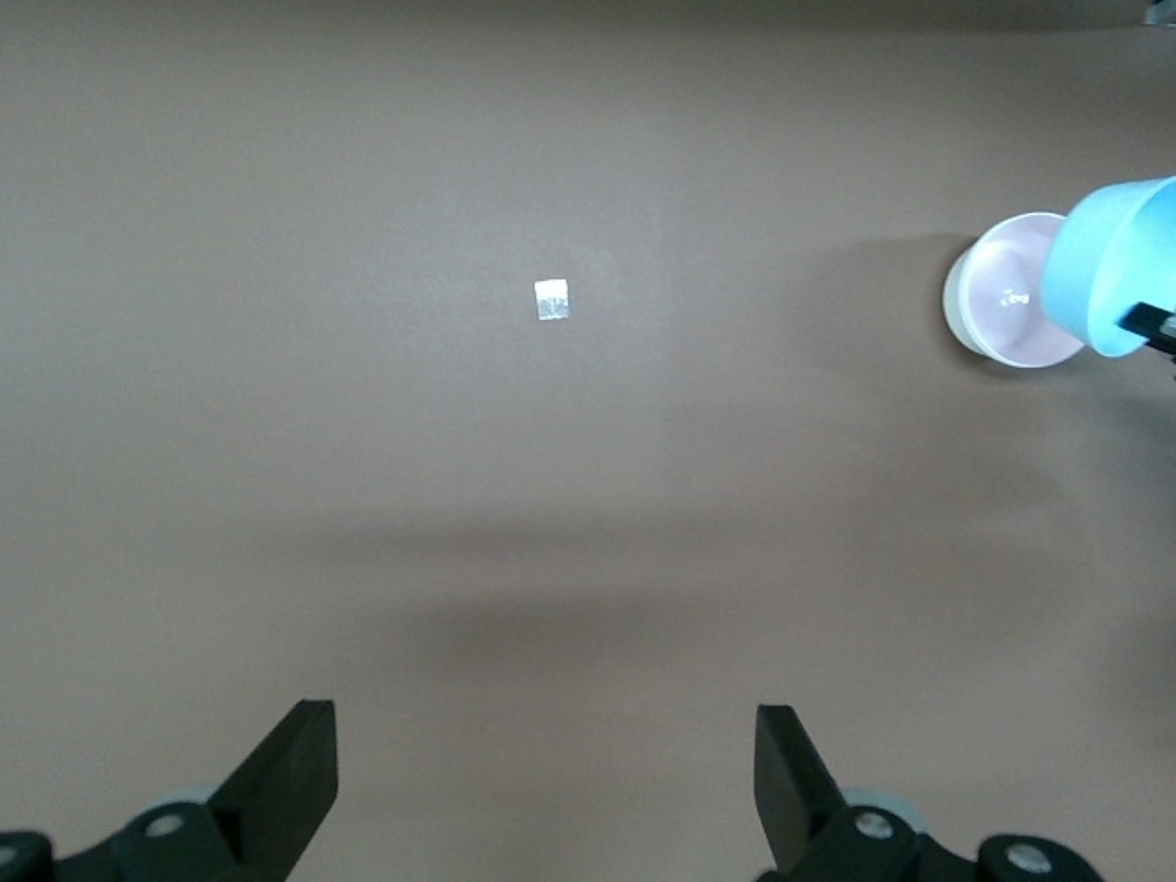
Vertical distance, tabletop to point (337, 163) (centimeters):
0.0
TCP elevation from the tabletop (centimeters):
41.8
